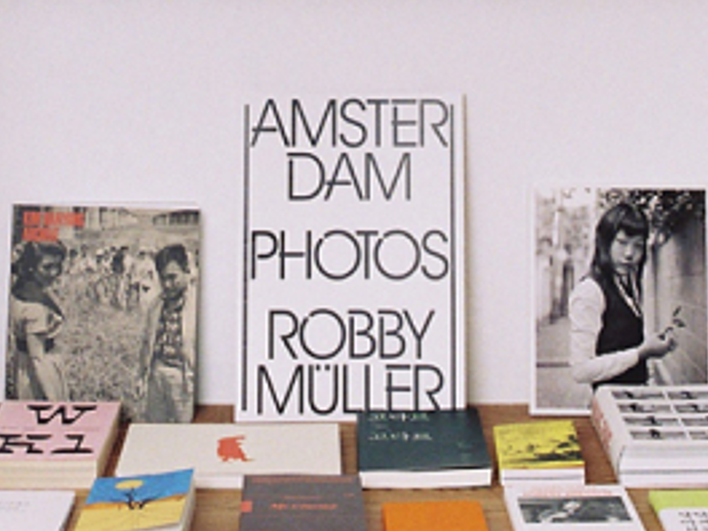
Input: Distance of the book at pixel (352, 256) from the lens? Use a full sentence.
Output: The range from the camera to the book at pixel (352, 256) is 7.3 ft.
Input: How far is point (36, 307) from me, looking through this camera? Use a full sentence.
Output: The distance from the camera to point (36, 307) is 7.3 ft.
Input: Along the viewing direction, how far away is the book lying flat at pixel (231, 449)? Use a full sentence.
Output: The depth of the book lying flat at pixel (231, 449) is 6.9 ft.
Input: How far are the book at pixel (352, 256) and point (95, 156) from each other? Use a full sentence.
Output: The book at pixel (352, 256) and point (95, 156) sit about 1.0 ft from each other.
